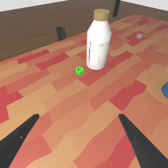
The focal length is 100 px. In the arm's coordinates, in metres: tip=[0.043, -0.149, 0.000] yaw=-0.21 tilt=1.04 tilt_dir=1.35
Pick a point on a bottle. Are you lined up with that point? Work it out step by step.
Bottle: at (98, 40)
Spot straight below the gripper: (80, 131)
Gap right in the image: about 0.035 m
Gap up in the image: about 0.159 m
Image right, in the arm's axes = (cos(yaw), sin(yaw)) = (cos(-0.21), sin(-0.21)) = (0.978, -0.208)
Image up, in the arm's axes = (-sin(yaw), cos(yaw)) = (0.208, 0.978)
Move = gap right * image right + gap up * image up = 0.035 * (0.978, -0.208) + 0.159 * (0.208, 0.978) = (0.067, 0.148) m
Goal = tip + move = (0.043, -0.149) + (0.067, 0.148) = (0.110, -0.001) m
Distance to move = sqrt(0.067^2 + 0.148^2) = 0.162 m
Lined up (within 0.02 m)? 0.162 >= 0.02, so no
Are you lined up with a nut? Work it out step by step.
Nut: at (79, 69)
Spot straight below the gripper: (80, 131)
Gap right in the image: about -0.007 m
Gap up in the image: about 0.154 m
Image right, in the arm's axes = (cos(yaw), sin(yaw)) = (cos(-0.21), sin(-0.21)) = (0.978, -0.208)
Image up, in the arm's axes = (-sin(yaw), cos(yaw)) = (0.208, 0.978)
Move = gap right * image right + gap up * image up = -0.007 * (0.978, -0.208) + 0.154 * (0.208, 0.978) = (0.025, 0.152) m
Goal = tip + move = (0.043, -0.149) + (0.025, 0.152) = (0.068, 0.003) m
Distance to move = sqrt(0.025^2 + 0.152^2) = 0.154 m
Lined up (within 0.02 m)? 0.154 >= 0.02, so no
